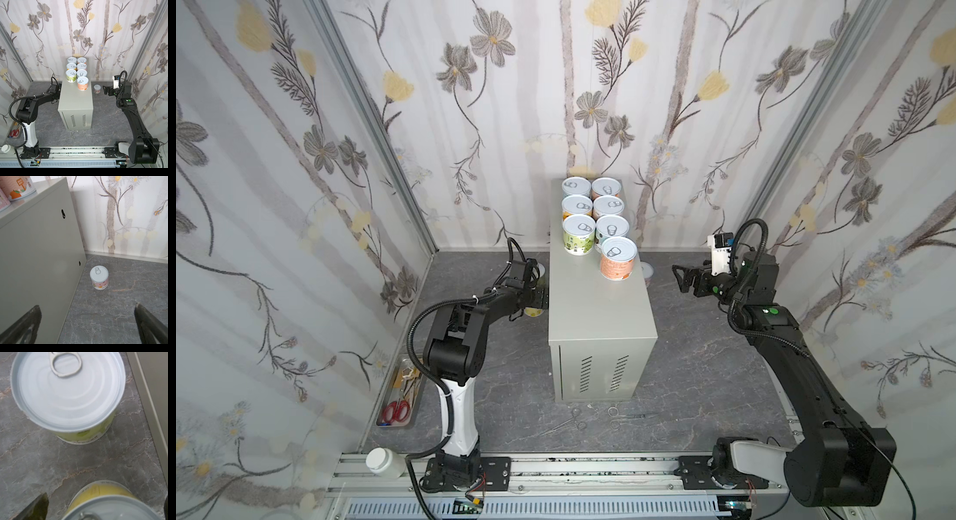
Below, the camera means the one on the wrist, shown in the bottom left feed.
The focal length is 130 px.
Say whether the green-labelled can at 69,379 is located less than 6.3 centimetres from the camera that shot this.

no

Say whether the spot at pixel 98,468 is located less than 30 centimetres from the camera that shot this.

yes

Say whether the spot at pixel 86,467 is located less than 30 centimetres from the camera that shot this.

yes

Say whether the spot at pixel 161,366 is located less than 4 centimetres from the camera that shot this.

no

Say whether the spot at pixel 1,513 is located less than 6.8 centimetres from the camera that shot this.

no

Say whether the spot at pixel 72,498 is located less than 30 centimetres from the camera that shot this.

yes

